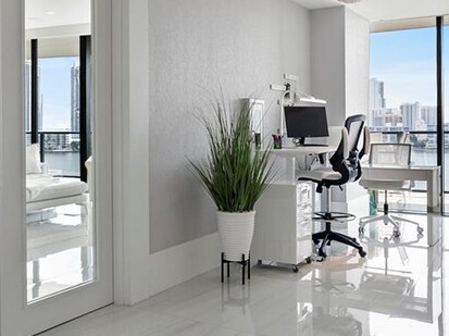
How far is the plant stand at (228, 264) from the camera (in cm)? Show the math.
Opposite edges: (243, 254), (243, 285)
True size ~ 22.5 cm
Size in pixels = 285 - 254 = 31 px
Focal length ~ 580 px
Distance from the camera = focal length * true size / size in pixels = 580 * 22.5 / 31 = 421.0 cm
